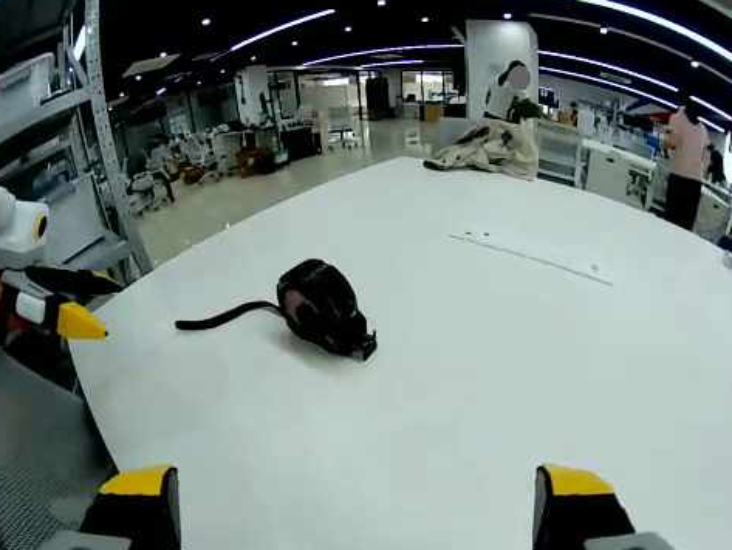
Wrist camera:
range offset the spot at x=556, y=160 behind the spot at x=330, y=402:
2.200 m
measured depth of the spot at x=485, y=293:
0.407 m
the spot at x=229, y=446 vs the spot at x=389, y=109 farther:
The spot at x=389, y=109
